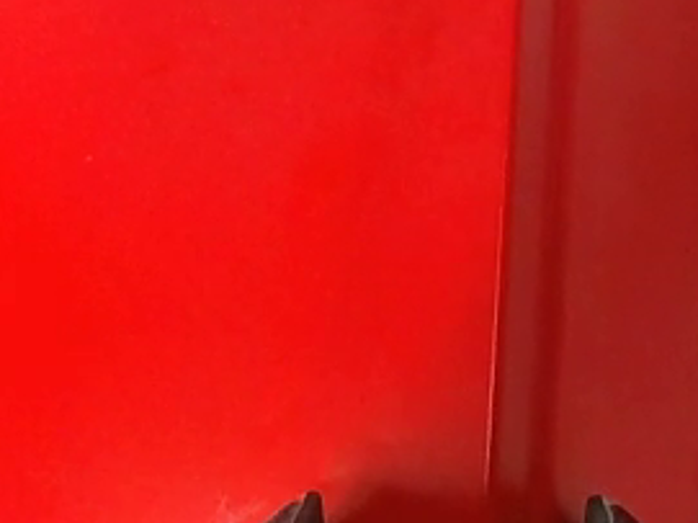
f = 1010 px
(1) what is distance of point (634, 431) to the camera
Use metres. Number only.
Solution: 0.153
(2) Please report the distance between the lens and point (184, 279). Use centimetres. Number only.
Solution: 16.8
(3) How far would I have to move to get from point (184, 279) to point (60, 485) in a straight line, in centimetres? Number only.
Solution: 4.7
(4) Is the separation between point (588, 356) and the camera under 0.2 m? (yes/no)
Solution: yes
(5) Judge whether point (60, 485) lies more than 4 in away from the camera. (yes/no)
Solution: yes
